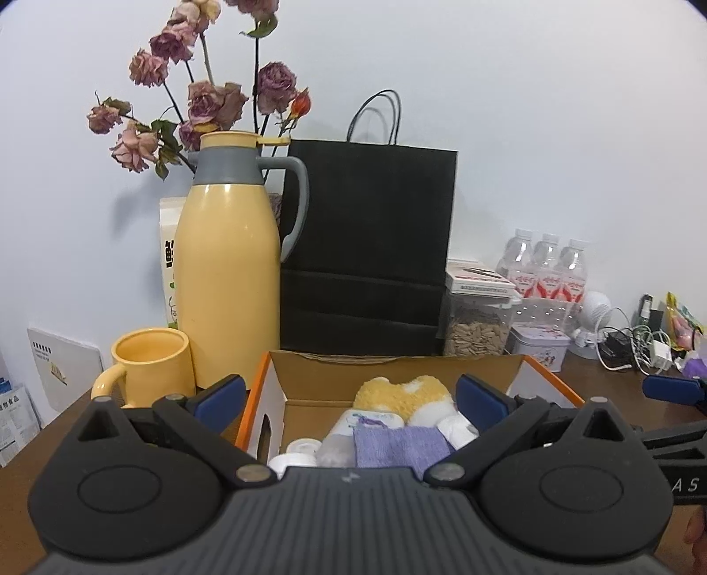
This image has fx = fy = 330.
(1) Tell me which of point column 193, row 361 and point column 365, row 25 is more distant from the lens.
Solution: My answer is point column 365, row 25.
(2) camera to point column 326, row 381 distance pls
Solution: It's roughly 36 centimetres from the lens.
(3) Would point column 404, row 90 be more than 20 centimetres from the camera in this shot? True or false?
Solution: True
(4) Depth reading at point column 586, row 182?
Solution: Point column 586, row 182 sits about 51 centimetres away.
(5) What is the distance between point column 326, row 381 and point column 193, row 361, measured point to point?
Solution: About 16 centimetres, straight-line.
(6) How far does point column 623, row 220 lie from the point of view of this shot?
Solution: Close to 52 centimetres.
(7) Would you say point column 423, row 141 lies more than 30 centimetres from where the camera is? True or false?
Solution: True
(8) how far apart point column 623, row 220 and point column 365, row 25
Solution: It comes to 66 centimetres.
